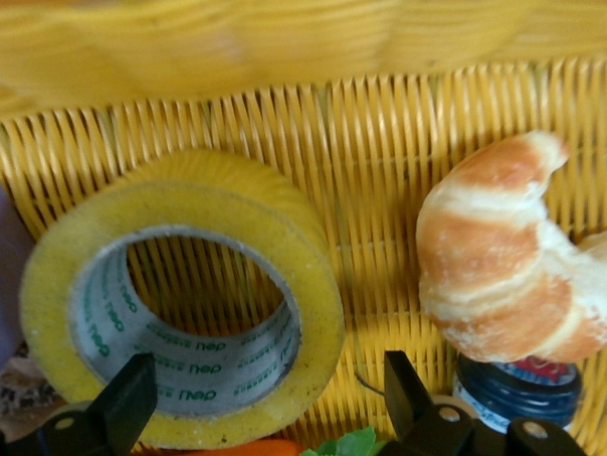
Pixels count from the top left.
If I crop a thin strip at a time from the right side, which of the croissant or the tape stays in the picture longer? Answer: The tape.
Filling the blank in 'the tape is to the ___ of the croissant', which word makes it false, left or right? Answer: Right.
